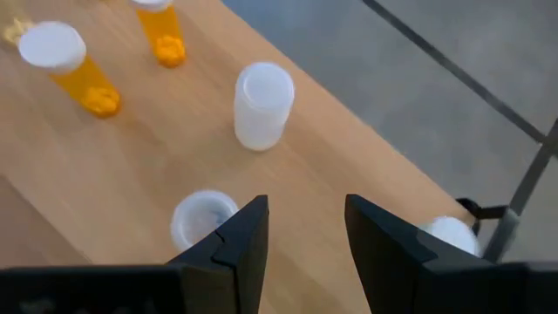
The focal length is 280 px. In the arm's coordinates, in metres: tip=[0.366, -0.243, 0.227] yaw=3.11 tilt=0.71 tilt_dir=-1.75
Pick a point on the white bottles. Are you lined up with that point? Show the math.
White bottles: pixel (202, 217)
Spot straight below the gripper: (283, 227)
Error right in the image ≈ -0.045 m
Error up in the image ≈ -0.002 m
Image right, in the arm's axes = (cos(yaw), sin(yaw)) = (cos(3.11), sin(3.11)) = (-1.000, 0.032)
Image up, in the arm's axes = (-sin(yaw), cos(yaw)) = (-0.032, -1.000)
Move = error right × image right + error up × image up = -0.045 × (-1.000, 0.032) + (-0.002) × (-0.032, -1.000) = (0.045, 0.001) m
New position = tip + move = (0.366, -0.243) + (0.045, 0.001) = (0.411, -0.242) m
Length of the move = √(0.045² + 0.001²) = 0.045 m
Lined up (within 0.02 m)? 0.045 ≥ 0.02, so no
